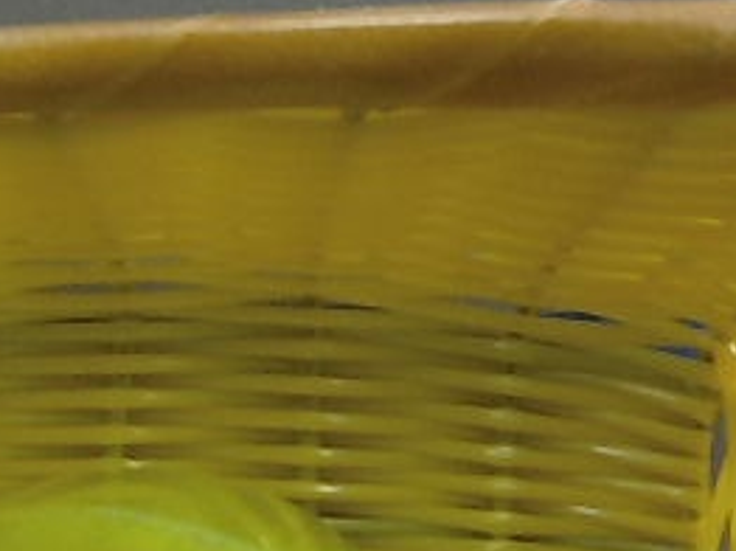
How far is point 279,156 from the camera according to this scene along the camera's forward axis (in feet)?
0.56

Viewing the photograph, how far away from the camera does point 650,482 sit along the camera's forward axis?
21.1 centimetres

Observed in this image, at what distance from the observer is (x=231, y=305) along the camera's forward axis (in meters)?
0.21

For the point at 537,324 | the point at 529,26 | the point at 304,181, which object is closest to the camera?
the point at 529,26

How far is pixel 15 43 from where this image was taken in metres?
0.15

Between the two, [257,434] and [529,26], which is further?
[257,434]

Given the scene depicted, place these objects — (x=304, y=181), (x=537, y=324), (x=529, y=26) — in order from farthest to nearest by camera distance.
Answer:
(x=537, y=324), (x=304, y=181), (x=529, y=26)

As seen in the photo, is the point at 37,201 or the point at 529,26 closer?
the point at 529,26

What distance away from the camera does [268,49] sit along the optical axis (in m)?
0.15

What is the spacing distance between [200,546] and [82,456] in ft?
0.18

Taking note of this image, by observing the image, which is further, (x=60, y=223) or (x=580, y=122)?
(x=60, y=223)

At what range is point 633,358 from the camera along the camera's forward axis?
0.690 ft

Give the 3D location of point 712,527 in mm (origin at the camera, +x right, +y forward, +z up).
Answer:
(54, 208, -39)

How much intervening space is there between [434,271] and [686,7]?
0.205ft

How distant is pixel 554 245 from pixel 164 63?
69 mm

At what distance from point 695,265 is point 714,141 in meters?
0.03

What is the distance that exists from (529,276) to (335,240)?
0.03 meters

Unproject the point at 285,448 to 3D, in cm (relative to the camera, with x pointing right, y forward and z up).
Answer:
(-1.3, 20.9, -2.8)

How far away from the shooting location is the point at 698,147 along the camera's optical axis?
0.558ft

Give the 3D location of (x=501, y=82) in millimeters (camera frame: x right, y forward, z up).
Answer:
(16, 158, 23)

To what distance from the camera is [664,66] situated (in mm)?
157

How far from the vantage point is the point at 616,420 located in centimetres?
21.0

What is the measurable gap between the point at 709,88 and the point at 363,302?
7.1 centimetres
